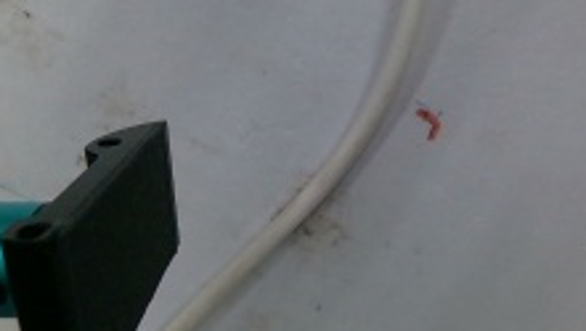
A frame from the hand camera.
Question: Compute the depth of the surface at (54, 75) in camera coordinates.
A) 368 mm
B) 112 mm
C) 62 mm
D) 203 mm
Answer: D) 203 mm

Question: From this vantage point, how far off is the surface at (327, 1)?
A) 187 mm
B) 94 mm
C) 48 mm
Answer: A) 187 mm

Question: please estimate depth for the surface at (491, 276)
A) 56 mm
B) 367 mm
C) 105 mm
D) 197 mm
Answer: D) 197 mm

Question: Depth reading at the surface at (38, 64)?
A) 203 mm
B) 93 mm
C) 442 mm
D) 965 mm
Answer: A) 203 mm

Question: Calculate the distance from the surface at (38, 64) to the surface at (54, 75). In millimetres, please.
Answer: 6 mm

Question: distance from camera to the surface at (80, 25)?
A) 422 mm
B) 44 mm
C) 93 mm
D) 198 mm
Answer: D) 198 mm

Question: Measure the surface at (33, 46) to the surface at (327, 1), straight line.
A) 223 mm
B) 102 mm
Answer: B) 102 mm

